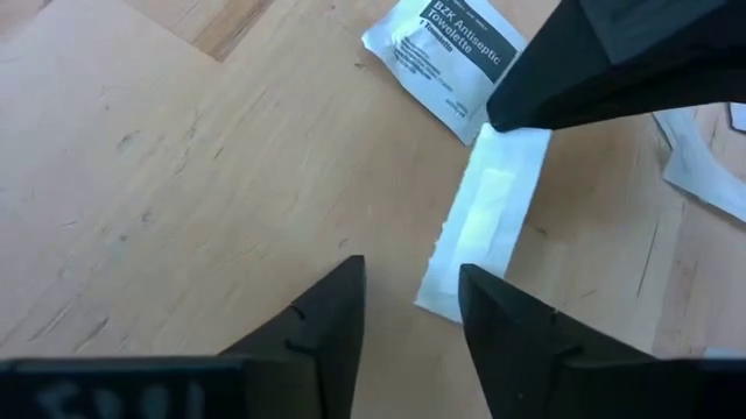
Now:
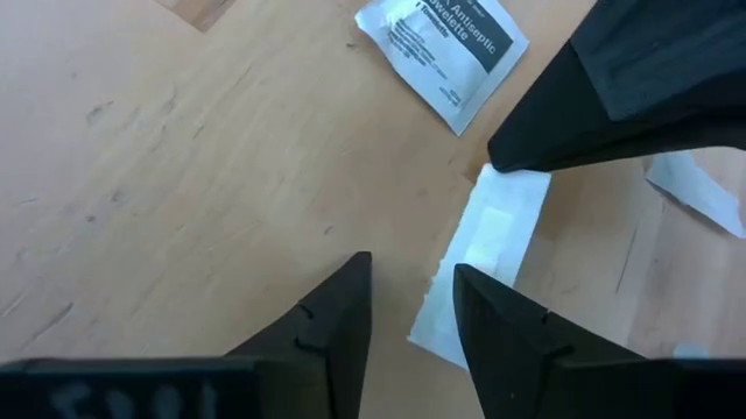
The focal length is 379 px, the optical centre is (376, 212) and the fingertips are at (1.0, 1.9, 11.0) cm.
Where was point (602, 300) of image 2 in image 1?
[622, 303]
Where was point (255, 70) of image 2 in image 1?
[270, 93]
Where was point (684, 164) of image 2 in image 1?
[702, 161]
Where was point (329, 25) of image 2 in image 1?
[337, 46]
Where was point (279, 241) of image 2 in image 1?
[295, 255]
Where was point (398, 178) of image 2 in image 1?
[407, 192]
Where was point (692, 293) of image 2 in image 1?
[720, 295]
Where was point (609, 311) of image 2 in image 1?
[630, 314]
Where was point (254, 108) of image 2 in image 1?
[270, 132]
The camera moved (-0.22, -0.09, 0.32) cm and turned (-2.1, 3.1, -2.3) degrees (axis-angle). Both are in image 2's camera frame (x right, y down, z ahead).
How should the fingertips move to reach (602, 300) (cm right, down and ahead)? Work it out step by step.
Match in image 1: (622, 303)
Lens distortion: small
With the camera's turn undone = (622, 303) rotated by (2.1, -3.1, 2.3) degrees = (589, 295)
Shift in x = 589 - 602 = -13 px
Pixels from centre = 589 - 376 = 213 px
Depth = (focal length * move right - pixels from centre * move ahead) / shift = (379 * (-0.22) - 213 * 0.32) / (-13) = (-83.38 - 68.16) / (-13) = -151.54 / (-13) = 11.7 cm
Right of the camera = (x - centre x) * depth / focal length = (602 - 376) * 11.7 / 379 = 7.0 cm
Down from the camera = (y - centre y) * depth / focal length = (300 - 212) * 11.7 / 379 = 2.7 cm
From the fingertips = (right, down, depth) - fingertips = (7.0, 2.7, 11.7) - (1.0, 1.9, 11.0) = (6.0, 0.8, 0.7) cm
Would the fingertips close on that exact spot? no
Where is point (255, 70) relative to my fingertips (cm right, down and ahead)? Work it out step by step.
Match in image 1: (270, 93)
Lens distortion: small
With the camera's turn undone = (270, 93) rotated by (2.1, -3.1, 2.3) degrees = (251, 71)
Shift in x = 251 - 255 = -4 px, too small to triangulate
Depth: about 9.5 cm
Right of the camera = (x - centre x) * depth / focal length = (255 - 376) * 9.5 / 379 = -3.0 cm
Down from the camera = (y - centre y) * depth / focal length = (70 - 212) * 9.5 / 379 = -3.6 cm
From the fingertips = (right, down, depth) - fingertips = (-3.0, -3.6, 9.5) - (1.0, 1.9, 11.0) = (-4.0, -5.5, -1.5) cm
Would the fingertips close on that exact spot? no
